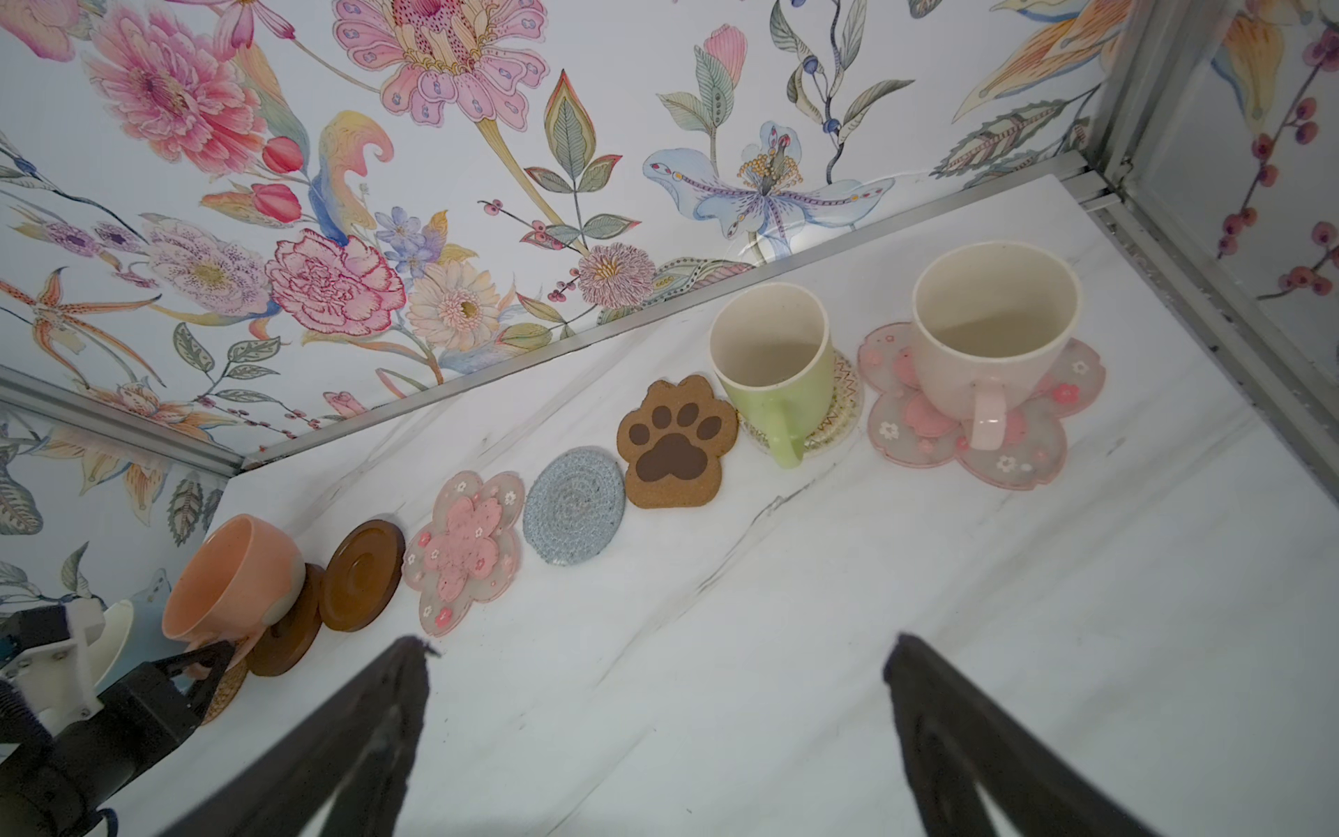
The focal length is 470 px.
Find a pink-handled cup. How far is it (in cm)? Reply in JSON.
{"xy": [239, 585], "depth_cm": 45.4}
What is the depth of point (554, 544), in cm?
43.2
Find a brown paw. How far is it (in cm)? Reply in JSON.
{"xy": [676, 437], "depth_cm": 42.9}
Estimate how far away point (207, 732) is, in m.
0.504
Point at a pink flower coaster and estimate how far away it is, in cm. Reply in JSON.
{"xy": [462, 556], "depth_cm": 47.2}
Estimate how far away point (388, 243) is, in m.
0.482
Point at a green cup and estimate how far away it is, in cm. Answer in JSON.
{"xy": [774, 333], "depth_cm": 35.8}
